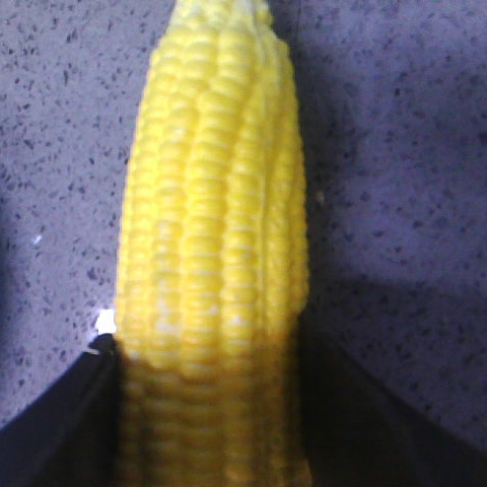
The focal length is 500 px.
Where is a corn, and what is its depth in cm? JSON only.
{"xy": [212, 274], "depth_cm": 9.5}
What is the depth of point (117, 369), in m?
0.094
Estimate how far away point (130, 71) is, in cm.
16.3
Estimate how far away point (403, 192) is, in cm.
13.8
